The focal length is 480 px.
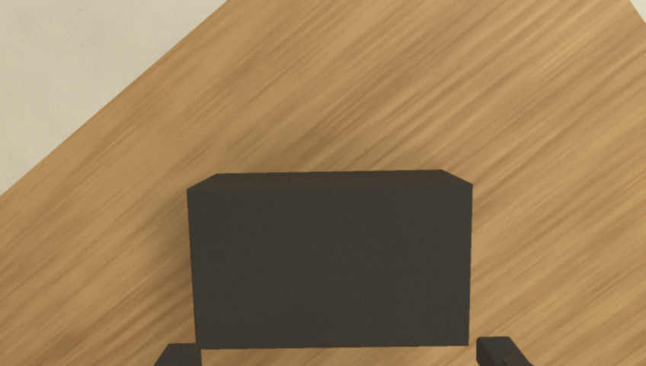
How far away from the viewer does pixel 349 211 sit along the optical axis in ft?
0.646

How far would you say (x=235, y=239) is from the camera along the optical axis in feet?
0.653

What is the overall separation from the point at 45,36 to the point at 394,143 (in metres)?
0.186

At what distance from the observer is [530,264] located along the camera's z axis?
0.256 metres

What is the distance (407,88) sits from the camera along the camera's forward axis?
0.800 ft

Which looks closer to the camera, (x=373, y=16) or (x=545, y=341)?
(x=373, y=16)

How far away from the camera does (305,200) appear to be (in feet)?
0.645

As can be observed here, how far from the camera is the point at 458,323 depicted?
20.3cm

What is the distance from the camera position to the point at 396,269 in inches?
7.88

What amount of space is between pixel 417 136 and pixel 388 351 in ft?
0.388

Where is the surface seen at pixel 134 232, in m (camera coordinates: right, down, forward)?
(-0.101, 0.027, 0.256)

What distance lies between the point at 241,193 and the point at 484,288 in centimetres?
14.6

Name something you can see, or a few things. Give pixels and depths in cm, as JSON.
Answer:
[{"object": "box", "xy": [330, 259], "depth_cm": 20.0}]

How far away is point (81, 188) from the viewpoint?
25.3 centimetres

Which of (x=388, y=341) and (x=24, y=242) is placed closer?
(x=388, y=341)

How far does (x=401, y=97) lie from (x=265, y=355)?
15.8 cm

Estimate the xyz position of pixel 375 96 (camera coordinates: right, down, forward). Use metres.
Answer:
(0.027, -0.044, 0.244)

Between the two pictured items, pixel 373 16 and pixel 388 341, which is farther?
pixel 373 16
